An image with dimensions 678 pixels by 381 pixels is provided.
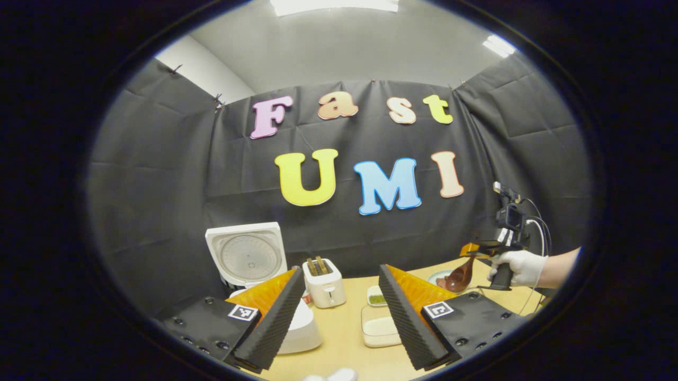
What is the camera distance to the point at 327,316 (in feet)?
1.612

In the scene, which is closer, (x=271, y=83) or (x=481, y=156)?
(x=481, y=156)

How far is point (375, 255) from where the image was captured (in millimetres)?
908

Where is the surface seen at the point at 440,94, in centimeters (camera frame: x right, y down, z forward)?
(84.0, -92.6, 98.2)

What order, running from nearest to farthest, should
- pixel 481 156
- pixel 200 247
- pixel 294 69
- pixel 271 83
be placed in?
1. pixel 200 247
2. pixel 481 156
3. pixel 294 69
4. pixel 271 83

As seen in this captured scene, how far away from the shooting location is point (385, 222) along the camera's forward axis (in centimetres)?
92.3

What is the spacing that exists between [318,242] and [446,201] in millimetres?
829

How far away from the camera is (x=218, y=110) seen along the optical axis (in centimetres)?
98.5

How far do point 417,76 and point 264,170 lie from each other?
269.6 centimetres

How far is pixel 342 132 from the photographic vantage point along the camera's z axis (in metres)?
0.985

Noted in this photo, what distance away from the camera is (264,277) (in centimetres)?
52.7

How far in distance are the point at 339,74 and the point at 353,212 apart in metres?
2.468

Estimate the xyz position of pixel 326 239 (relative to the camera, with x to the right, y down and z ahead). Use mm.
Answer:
(-69, 299, 921)

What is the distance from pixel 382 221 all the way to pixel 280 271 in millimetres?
617

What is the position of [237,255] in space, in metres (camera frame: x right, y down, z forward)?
(-0.348, 0.244, 0.470)

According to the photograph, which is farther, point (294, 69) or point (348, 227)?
point (294, 69)

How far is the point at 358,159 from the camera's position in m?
0.966

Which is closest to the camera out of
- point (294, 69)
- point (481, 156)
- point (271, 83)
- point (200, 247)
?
point (200, 247)

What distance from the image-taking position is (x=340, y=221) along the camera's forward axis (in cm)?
93.3

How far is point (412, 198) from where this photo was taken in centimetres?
92.4

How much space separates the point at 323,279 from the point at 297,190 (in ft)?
1.880

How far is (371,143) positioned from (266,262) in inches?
35.26

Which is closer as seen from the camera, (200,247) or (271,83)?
(200,247)
